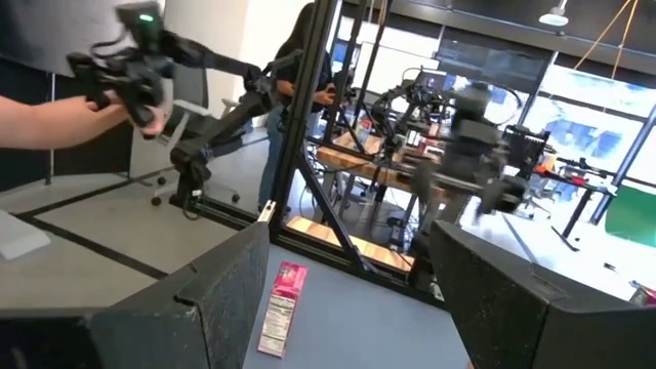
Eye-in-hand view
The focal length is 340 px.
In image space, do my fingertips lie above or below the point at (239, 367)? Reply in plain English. The fingertips appear above the point at (239, 367) in the camera image.
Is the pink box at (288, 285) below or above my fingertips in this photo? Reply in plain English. In the photo, the pink box at (288, 285) is below the fingertips.
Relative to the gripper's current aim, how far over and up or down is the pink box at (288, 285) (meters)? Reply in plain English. To face the pink box head-on, the hand should translate 0.064 m to the left and 0.244 m down.
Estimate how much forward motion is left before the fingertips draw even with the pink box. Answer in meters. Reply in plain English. Counting only the direction the gripper points, the pink box is ahead of the jaw tips by 0.290 m.
